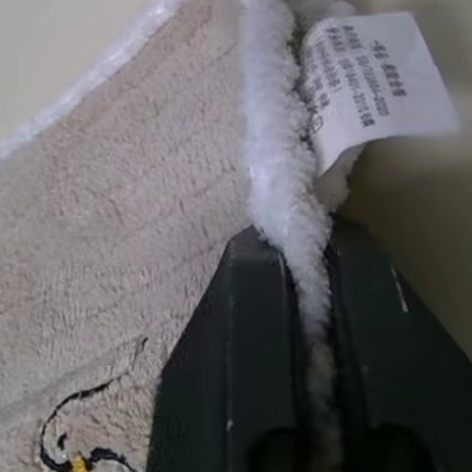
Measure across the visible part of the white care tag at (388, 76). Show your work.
Real size ≈ 1.9 cm
Opposite edges: (309, 105), (434, 60)
Size in the image = √((434 - 309)² + (105 - 60)²) = 133 px
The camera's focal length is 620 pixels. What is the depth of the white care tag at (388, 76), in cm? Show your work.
Distance from the camera = focal length × real size / size in the image = 620 × 1.9 / 133 = 8.9 cm
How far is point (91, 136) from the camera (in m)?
0.130
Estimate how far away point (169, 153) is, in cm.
11.3
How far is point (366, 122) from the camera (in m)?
0.079
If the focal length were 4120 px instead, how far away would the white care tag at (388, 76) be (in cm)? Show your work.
Distance from the camera = focal length × real size / size in the image = 4120 × 1.9 / 133 = 58.9 cm
